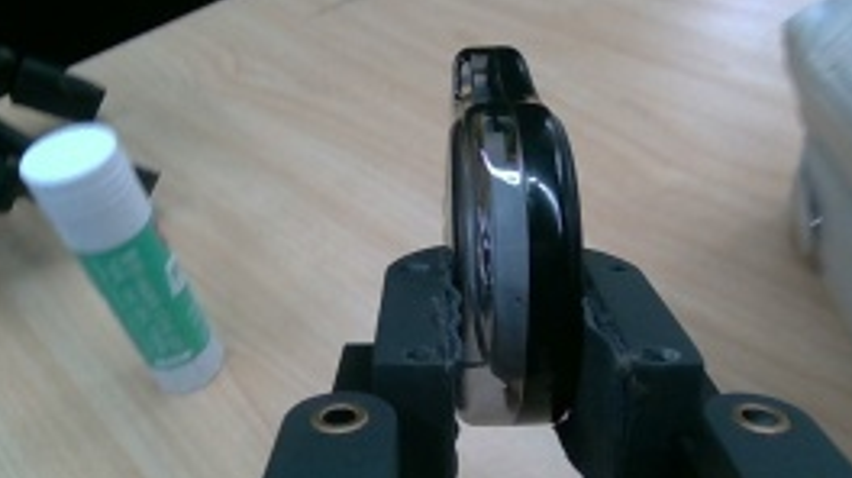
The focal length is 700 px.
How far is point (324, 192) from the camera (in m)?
0.318
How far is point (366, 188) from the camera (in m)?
0.316
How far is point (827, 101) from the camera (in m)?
0.193
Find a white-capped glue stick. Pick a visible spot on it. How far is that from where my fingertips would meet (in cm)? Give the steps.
Where the fingertips would meet: at (505, 305), depth ≈ 11.2 cm
White-capped glue stick: at (79, 176), depth ≈ 18.0 cm
Ahead = object depth - fingertip depth = 18.0 - 11.2 = 6.8 cm
Right of the fingertips ≈ -10.4 cm
Down from the fingertips ≈ -2.9 cm
Distance = sqrt(ahead^2 + right^2 + down^2) = sqrt(6.8^2 + (-10.4)^2 + (-2.9)^2) = 12.8 cm
